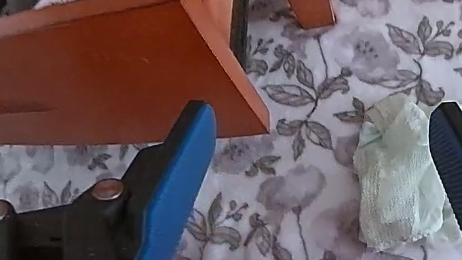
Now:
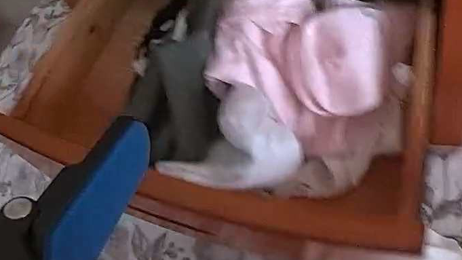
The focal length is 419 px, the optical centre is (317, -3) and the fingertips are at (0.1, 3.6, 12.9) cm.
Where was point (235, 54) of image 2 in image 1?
out of view
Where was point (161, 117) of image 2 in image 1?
[2, 1]
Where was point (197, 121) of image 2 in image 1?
out of view
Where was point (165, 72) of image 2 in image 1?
out of view
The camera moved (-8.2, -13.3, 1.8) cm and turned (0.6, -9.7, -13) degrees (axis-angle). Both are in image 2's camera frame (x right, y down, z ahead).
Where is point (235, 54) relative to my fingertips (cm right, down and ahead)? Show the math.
Same point in image 1: out of view, so can't triangulate
Estimated depth ≈ 29.6 cm
Right of the camera = (x − centre x) × depth / focal length = (235 − 317) × 29.6 / 419 = -5.8 cm
Down from the camera = (y − centre y) × depth / focal length = (54 − (-3)) × 29.6 / 419 = 4.0 cm
Offset = (right, down, depth) − fingertips = (-5.8, 4.0, 29.6) − (0.1, 3.6, 12.9) = (-5.9, 0.4, 16.7) cm
Between the fingers? no
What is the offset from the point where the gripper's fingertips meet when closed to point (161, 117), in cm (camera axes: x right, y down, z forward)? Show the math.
Same point in image 1: (2, 1)
Lens distortion: too large to triangulate
Estimated depth ≈ 27.8 cm
Right of the camera ≈ -11.3 cm
Down from the camera ≈ 8.7 cm
Offset = (right, down, depth) − fingertips = (-11.3, 8.7, 27.8) − (0.1, 3.6, 12.9) = (-11.4, 5.1, 14.9) cm
Between the fingers? no
